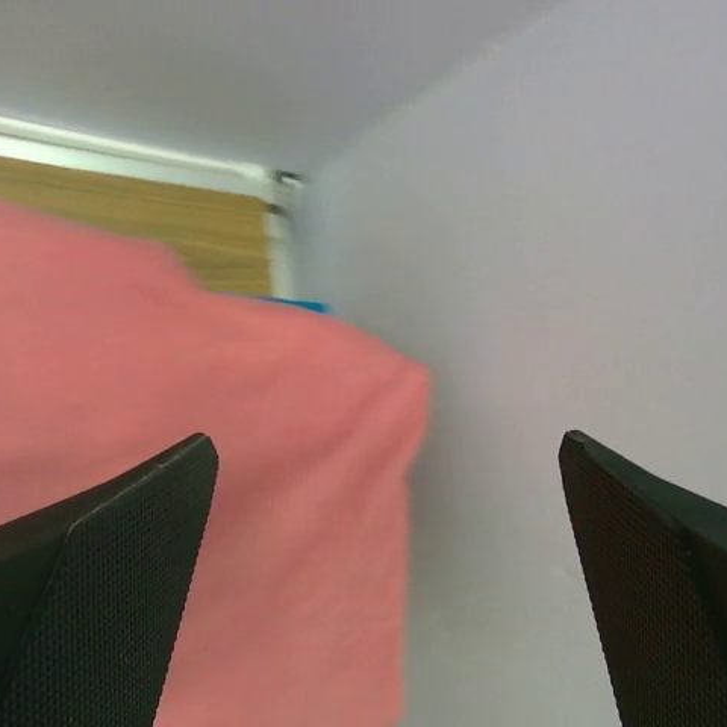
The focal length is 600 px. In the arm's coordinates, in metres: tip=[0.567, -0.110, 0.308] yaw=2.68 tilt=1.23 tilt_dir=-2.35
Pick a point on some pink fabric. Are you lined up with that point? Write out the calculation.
Pink fabric: pixel (76, 355)
Where the gripper would land if lowered vertically: (175, 475)
Error right in the picture ≈ -0.044 m
Error up in the picture ≈ 0.047 m
Picture right, in the arm's axes = (cos(yaw), sin(yaw)) = (cos(2.68), sin(2.68)) = (-0.895, 0.445)
Picture up, in the arm's axes = (-sin(yaw), cos(yaw)) = (-0.445, -0.895)
Move = error right × picture right + error up × picture up = -0.044 × (-0.895, 0.445) + 0.047 × (-0.445, -0.895) = (0.018, -0.062) m
Target = tip + move = (0.567, -0.110) + (0.018, -0.062) = (0.585, -0.172) m
Distance to move = √(0.018² + (-0.062)²) = 0.065 m
Lined up (within 0.02 m)? 0.065 ≥ 0.02, so no
